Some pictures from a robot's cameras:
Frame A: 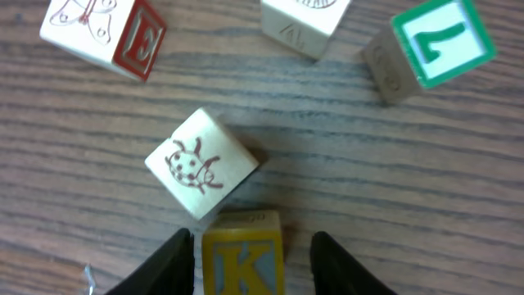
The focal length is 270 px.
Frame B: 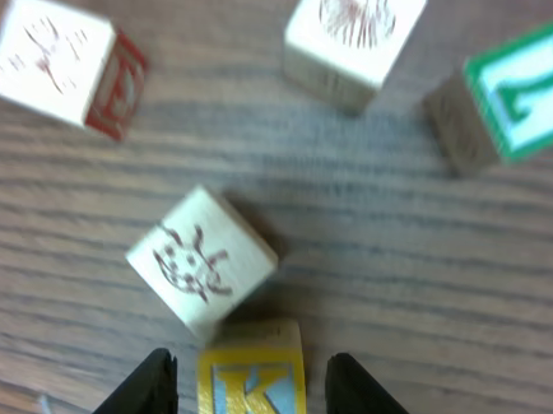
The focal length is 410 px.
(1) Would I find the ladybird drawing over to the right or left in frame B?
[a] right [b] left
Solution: b
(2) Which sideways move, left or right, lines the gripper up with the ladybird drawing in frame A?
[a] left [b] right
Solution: a
